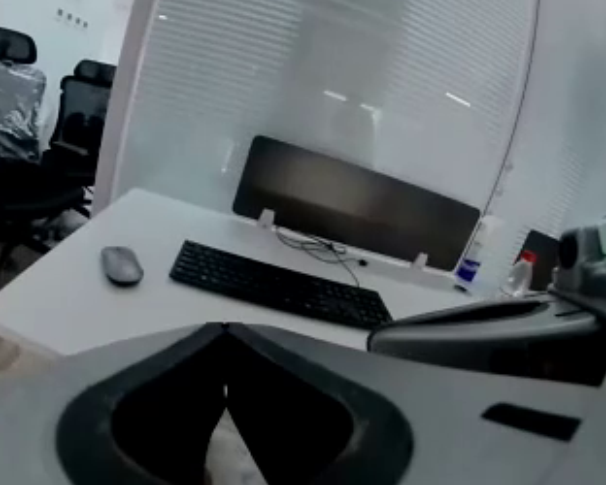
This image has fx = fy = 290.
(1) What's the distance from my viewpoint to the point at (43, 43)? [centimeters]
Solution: It's about 120.1 cm away.
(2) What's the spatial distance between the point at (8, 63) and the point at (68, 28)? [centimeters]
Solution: Around 103.4 cm.
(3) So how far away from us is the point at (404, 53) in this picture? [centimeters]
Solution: 77.4 cm, roughly.
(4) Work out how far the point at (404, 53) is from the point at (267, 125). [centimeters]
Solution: They're about 47.5 cm apart.
